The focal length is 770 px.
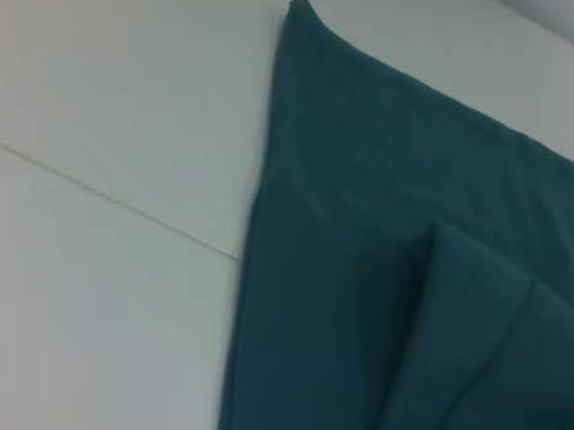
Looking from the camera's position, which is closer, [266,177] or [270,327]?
[270,327]

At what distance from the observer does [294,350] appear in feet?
0.931

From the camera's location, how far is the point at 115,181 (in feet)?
1.002

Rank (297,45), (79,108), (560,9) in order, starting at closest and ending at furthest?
1. (79,108)
2. (297,45)
3. (560,9)

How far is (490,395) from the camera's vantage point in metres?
0.300

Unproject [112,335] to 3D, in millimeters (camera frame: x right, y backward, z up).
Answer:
(-57, -249, -39)

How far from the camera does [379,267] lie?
13.72 inches

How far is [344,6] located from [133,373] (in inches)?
16.05

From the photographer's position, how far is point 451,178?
45.5 centimetres

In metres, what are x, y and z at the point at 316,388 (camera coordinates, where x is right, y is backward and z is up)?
(0.010, -0.275, -0.062)

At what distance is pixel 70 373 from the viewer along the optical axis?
0.230m

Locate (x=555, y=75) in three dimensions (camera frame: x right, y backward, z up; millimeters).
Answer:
(239, -722, 124)

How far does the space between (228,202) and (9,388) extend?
0.459 ft

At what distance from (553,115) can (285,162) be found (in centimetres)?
33.3

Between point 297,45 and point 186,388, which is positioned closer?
point 186,388

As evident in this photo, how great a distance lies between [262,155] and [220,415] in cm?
15.7

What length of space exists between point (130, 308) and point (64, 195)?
0.055 m

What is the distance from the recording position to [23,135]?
0.978ft

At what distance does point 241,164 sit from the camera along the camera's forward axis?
36.0cm

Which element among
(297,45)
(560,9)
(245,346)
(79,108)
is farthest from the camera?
(560,9)

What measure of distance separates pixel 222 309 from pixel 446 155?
0.235 m

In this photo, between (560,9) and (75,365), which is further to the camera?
(560,9)

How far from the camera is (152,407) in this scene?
23.6cm
